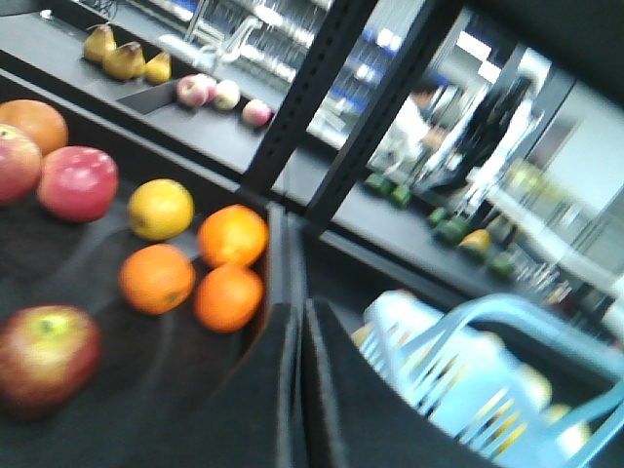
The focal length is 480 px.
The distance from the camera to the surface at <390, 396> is 8 cm.
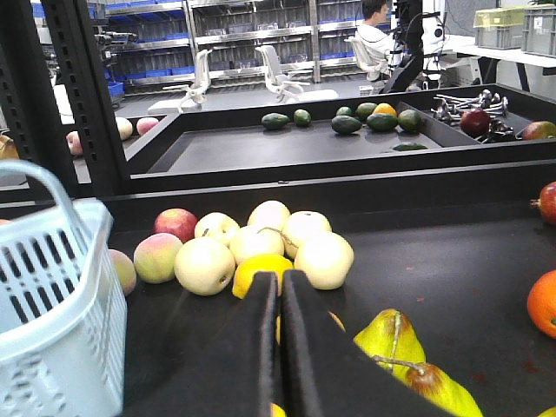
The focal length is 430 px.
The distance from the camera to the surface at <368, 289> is 60 cm.
